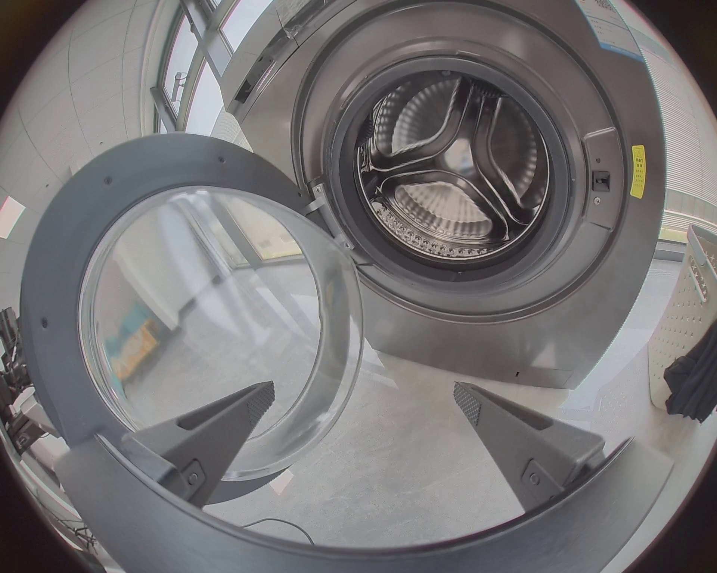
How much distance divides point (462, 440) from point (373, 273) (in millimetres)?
427

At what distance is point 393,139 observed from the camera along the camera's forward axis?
0.441 metres

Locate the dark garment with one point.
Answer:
(695, 376)

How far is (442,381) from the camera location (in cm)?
46.9

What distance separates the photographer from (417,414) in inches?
16.90

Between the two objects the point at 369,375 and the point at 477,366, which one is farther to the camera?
the point at 369,375

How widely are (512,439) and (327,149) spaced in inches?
13.03

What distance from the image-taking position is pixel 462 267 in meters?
0.307

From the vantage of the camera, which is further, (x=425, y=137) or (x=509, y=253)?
(x=425, y=137)

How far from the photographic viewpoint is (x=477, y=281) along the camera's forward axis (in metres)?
0.265

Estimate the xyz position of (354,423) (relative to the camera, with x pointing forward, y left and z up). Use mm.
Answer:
(474, 14, -384)

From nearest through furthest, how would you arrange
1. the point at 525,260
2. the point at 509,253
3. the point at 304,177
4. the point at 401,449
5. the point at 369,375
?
the point at 525,260 < the point at 509,253 < the point at 304,177 < the point at 401,449 < the point at 369,375

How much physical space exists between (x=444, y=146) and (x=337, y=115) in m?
0.321

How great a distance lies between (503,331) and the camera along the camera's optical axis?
286 mm

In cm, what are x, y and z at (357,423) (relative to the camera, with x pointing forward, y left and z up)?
(47.0, 0.3, -38.2)

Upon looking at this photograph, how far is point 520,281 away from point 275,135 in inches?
16.98

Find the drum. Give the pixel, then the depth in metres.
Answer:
[455, 165], 0.396 metres

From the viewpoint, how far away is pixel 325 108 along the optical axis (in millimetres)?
195

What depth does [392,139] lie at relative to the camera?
44.3 centimetres
